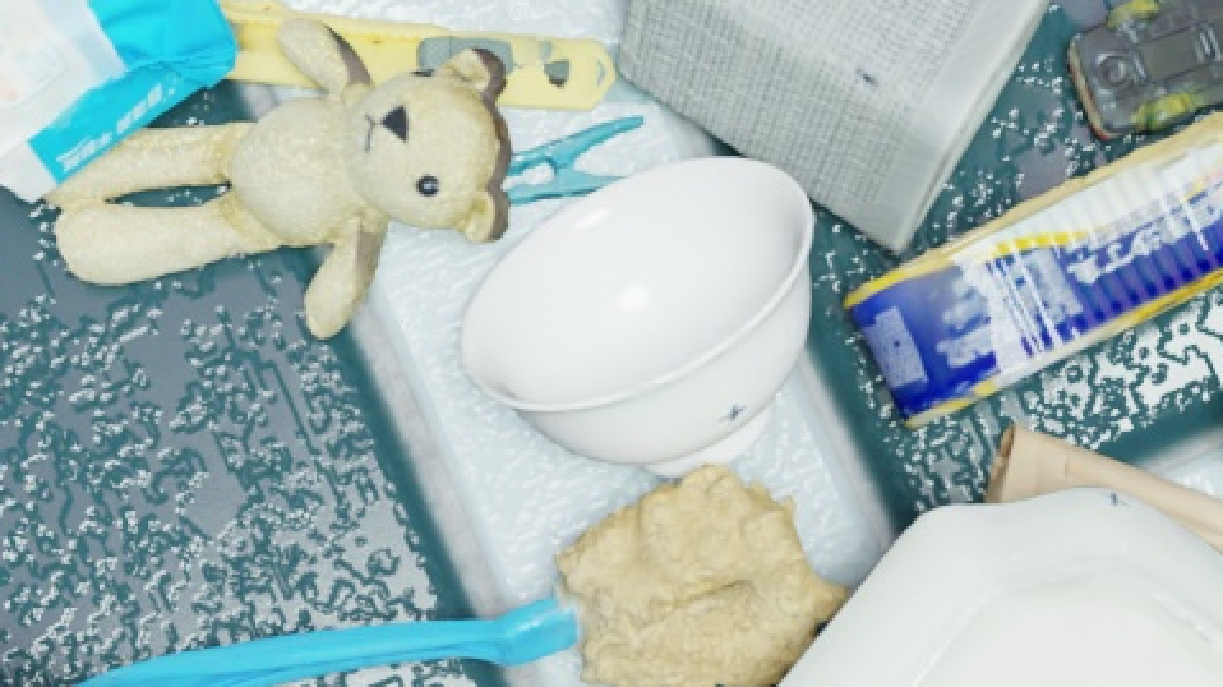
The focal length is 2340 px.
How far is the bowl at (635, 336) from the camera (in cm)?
74.6
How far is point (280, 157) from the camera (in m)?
0.72
